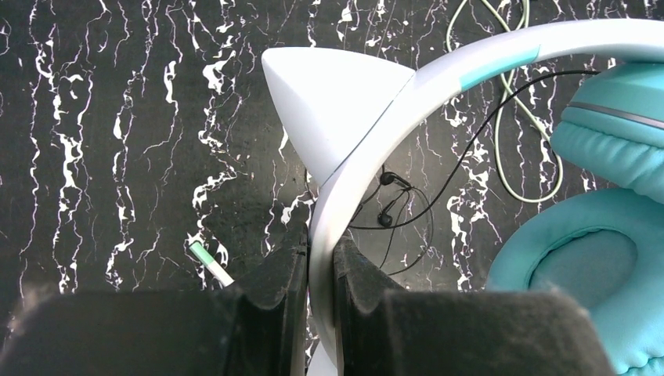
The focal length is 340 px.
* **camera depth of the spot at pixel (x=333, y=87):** 4 in
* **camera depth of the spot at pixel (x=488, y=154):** 18 in
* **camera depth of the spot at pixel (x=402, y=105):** 4 in
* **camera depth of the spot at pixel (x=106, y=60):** 16 in
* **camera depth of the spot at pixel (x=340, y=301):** 4 in
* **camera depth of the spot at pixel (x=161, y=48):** 16 in
